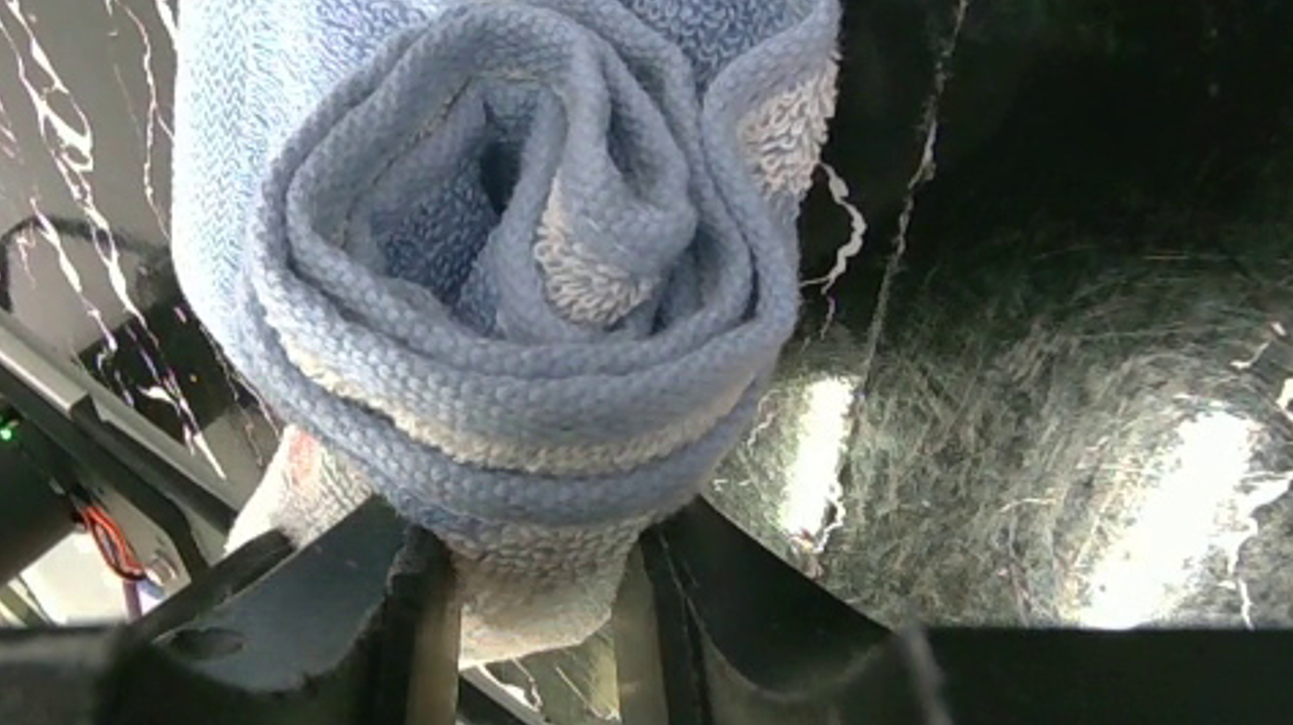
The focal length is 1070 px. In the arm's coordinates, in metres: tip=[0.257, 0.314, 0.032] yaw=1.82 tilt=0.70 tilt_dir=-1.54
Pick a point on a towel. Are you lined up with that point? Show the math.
Towel: pixel (506, 64)
Spot straight below the gripper: (639, 346)
Error right in the picture ≈ 0.001 m
Error up in the picture ≈ 0.062 m
Picture right, in the arm's axes = (cos(yaw), sin(yaw)) = (cos(1.82), sin(1.82)) = (-0.247, 0.969)
Picture up, in the arm's axes = (-sin(yaw), cos(yaw)) = (-0.969, -0.247)
Move = error right · picture right + error up · picture up = 0.001 · (-0.247, 0.969) + 0.062 · (-0.969, -0.247) = (-0.060, -0.014) m
Goal = tip + move = (0.257, 0.314) + (-0.060, -0.014) = (0.197, 0.300) m
Distance to move = √((-0.060)² + (-0.014)²) = 0.062 m
Lined up (within 0.02 m)? 0.062 ≥ 0.02, so no
